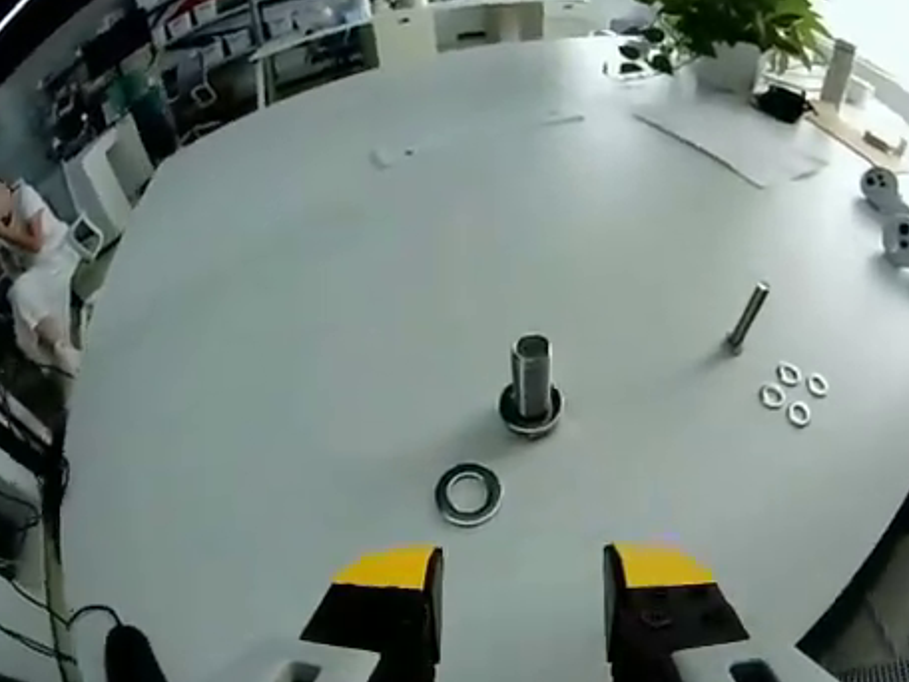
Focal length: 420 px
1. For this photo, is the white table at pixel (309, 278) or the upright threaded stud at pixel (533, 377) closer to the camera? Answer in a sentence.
Of the upright threaded stud at pixel (533, 377) and the white table at pixel (309, 278), the one nearer the lens is the upright threaded stud.
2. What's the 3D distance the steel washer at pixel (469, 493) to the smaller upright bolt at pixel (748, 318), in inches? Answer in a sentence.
Measured in 3D, the distance from the steel washer at pixel (469, 493) to the smaller upright bolt at pixel (748, 318) is 8.2 in.
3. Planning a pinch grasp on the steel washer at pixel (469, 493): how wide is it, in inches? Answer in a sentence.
To fit around the steel washer at pixel (469, 493), the fingers should spread 1.4 in.
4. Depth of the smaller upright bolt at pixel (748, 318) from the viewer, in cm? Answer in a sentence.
The estimated depth of the smaller upright bolt at pixel (748, 318) from the camera is 25.0 cm.
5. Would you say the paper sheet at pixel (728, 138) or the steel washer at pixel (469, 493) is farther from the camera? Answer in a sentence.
Depth comparison of the paper sheet at pixel (728, 138) and the steel washer at pixel (469, 493): the farther is the paper sheet.
